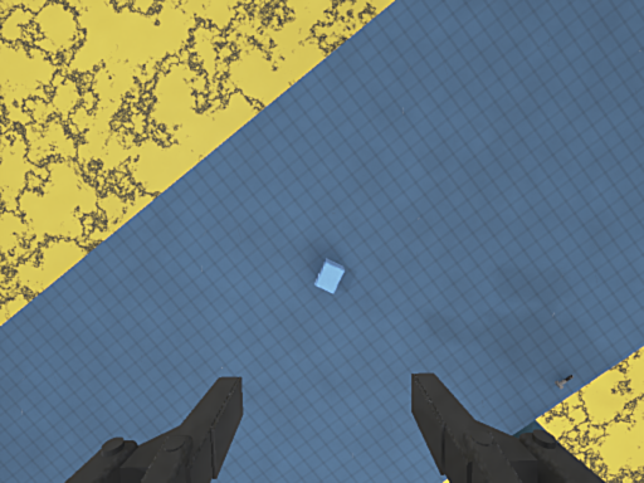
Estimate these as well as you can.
Prompt: Camera distance of the block at (330, 276)?
Response: approx. 34.4 centimetres

Prompt: Depth estimate for the bolt at (561, 383), please.
Response: approx. 37.7 centimetres

Prompt: Using depth, how far is the bolt at (561, 383) from the block at (330, 276)?
Response: approx. 33.9 centimetres

Prompt: Is the spot at pixel (49, 59) further back in the scene than the spot at pixel (498, 59)? Return a boolean.
Response: true

